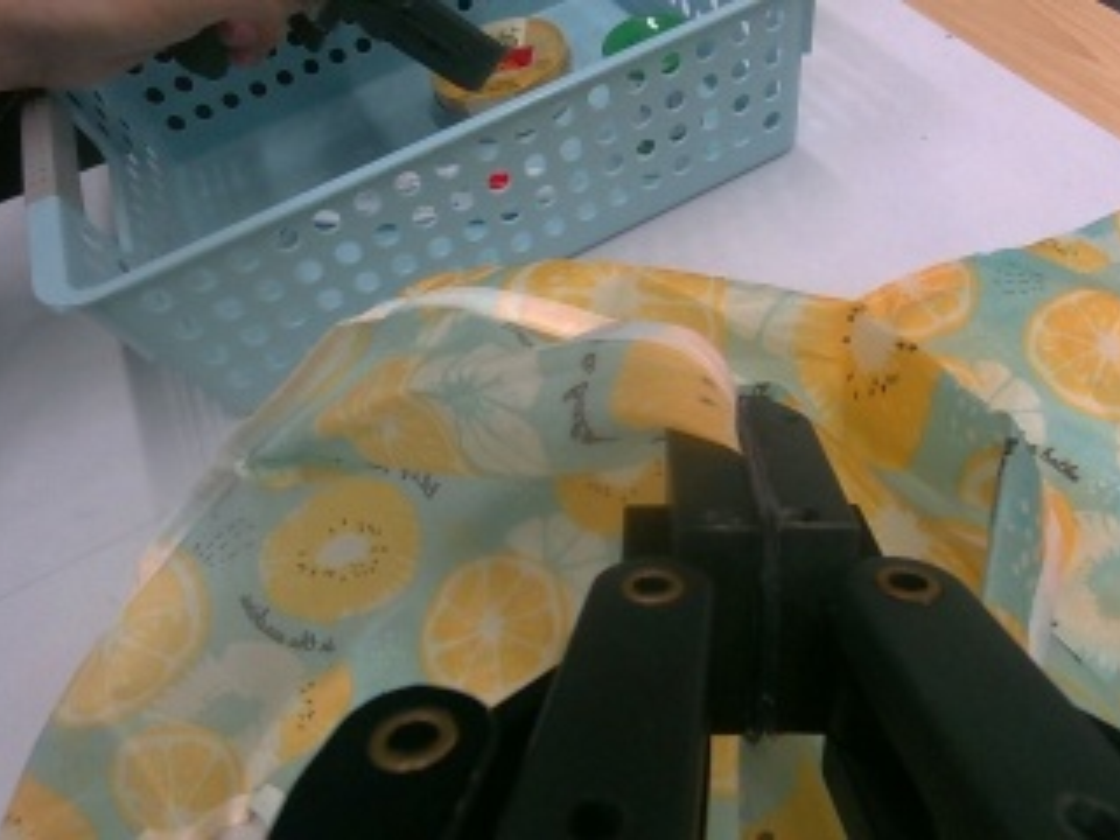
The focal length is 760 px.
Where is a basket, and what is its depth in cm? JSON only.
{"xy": [323, 148], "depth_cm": 38.9}
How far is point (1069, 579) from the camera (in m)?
0.220
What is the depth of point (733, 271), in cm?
31.0
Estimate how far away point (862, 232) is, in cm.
31.2
